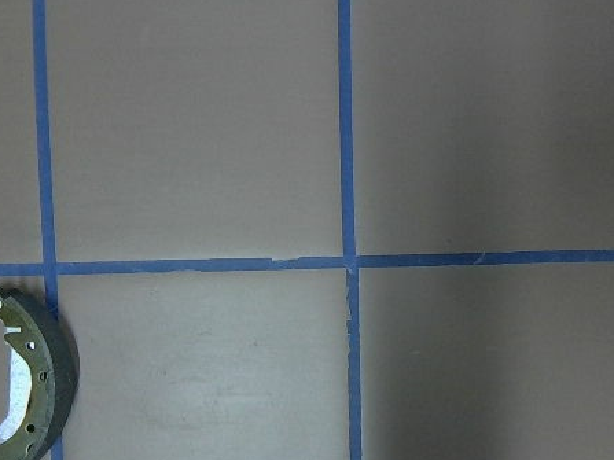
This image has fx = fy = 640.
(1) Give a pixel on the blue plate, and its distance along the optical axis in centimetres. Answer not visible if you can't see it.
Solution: not visible
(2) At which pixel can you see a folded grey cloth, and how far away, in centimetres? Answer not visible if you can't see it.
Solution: not visible
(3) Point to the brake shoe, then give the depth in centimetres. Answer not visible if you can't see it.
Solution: (30, 386), 51.1 centimeters
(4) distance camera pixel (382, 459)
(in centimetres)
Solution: The distance from the camera to pixel (382, 459) is 50.3 centimeters.
